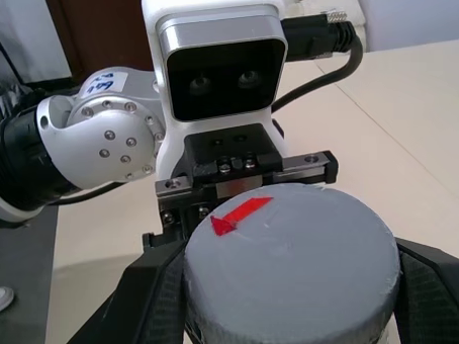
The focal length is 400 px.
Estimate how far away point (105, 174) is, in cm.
23.4
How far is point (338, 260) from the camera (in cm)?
9.0
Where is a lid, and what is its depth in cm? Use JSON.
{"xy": [293, 289], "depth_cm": 8.4}
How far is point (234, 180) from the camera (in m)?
0.15
